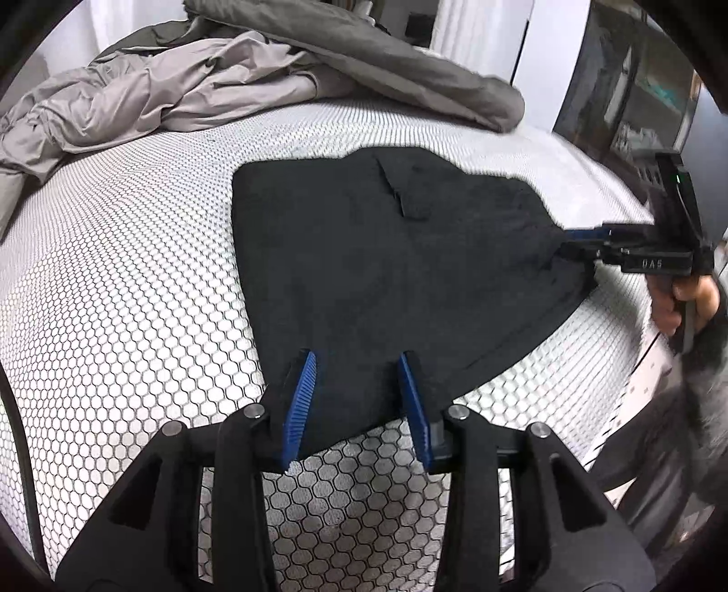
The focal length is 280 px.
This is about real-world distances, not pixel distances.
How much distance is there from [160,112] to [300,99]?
0.344 meters

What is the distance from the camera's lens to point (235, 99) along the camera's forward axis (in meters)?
0.477

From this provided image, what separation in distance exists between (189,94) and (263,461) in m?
0.713

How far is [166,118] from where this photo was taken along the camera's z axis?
432 millimetres

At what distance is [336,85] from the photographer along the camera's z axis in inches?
21.64

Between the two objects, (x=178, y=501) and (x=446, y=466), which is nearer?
(x=178, y=501)

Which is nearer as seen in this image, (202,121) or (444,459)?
(444,459)

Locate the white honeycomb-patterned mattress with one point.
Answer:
[128,283]

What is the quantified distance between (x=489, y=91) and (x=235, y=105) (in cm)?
63.9

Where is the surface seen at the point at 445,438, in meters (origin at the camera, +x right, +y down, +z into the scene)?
(0.025, 0.042, 0.070)

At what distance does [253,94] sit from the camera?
490mm

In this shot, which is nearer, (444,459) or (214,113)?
(444,459)

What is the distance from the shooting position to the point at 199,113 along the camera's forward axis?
1.500ft

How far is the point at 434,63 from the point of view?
1.589 feet

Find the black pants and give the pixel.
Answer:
(387, 255)

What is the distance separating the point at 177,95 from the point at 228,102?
0.138 metres

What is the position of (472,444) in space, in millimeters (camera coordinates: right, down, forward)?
(31, 41, 63)

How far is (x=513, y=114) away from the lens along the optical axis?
0.578m

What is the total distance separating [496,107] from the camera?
56.2 centimetres
